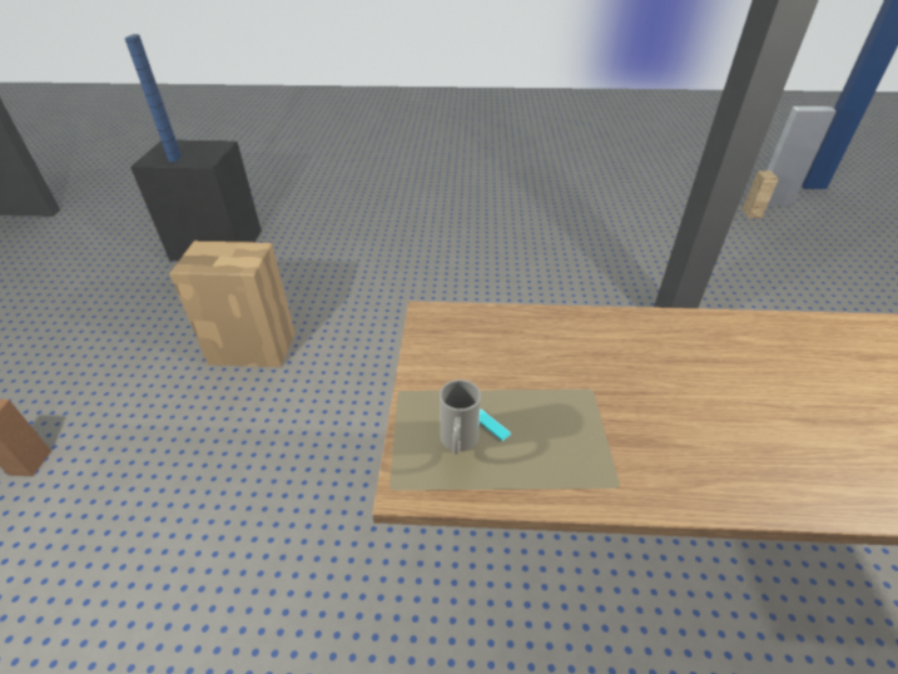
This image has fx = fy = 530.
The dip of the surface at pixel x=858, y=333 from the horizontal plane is 0°.
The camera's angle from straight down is 48°.
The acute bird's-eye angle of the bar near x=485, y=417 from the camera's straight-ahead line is 42°.
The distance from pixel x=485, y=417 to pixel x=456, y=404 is 6.7 cm.
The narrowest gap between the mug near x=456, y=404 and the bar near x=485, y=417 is 1.3 cm.
